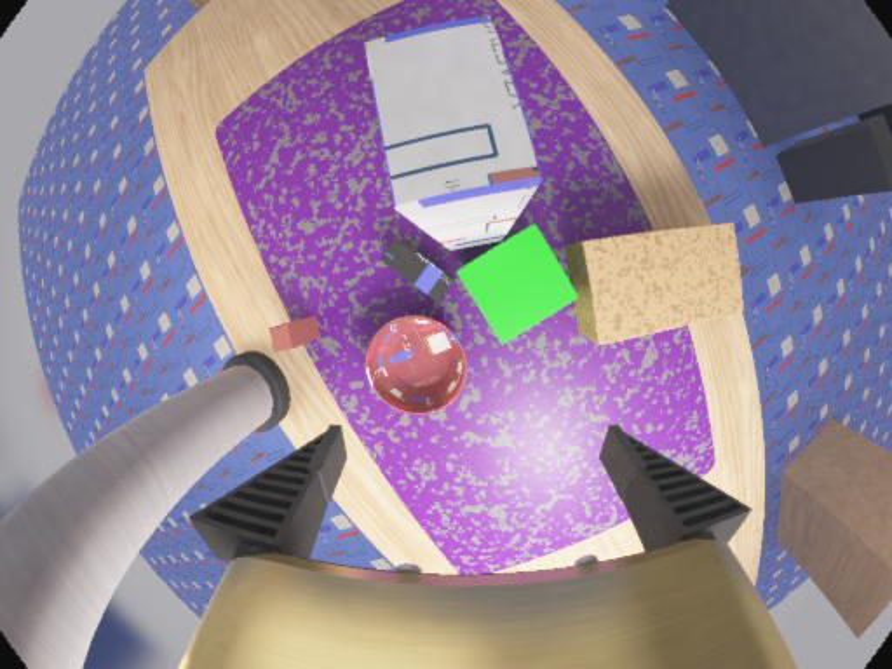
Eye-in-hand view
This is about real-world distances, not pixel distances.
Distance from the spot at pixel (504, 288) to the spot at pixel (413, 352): 11.2cm
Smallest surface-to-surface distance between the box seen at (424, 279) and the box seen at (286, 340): 9.0cm
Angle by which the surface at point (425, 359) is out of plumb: 90°
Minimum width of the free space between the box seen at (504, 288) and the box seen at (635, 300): 1.1cm
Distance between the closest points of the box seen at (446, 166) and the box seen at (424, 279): 1.7cm
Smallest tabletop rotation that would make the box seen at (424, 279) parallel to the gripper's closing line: 35°
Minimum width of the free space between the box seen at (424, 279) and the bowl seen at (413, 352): 1.4cm
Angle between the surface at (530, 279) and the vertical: 90°
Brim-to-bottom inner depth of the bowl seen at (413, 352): 2.5cm
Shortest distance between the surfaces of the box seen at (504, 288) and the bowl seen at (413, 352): 2.9cm
